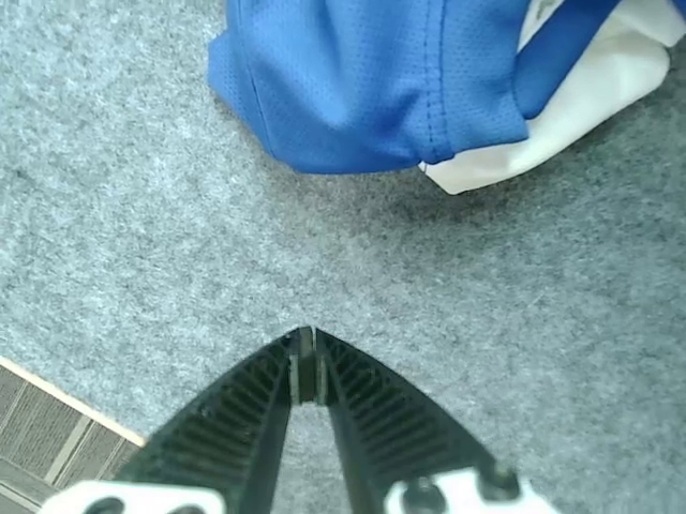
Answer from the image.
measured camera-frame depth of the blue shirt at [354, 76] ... 4.6 inches.
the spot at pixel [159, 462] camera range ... 3.3 inches.
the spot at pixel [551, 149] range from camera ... 5.7 inches.
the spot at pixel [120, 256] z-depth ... 7.5 inches.
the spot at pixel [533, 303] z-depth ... 7.3 inches.
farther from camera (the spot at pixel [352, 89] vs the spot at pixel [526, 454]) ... The spot at pixel [526, 454].
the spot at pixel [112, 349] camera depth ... 8.0 inches.
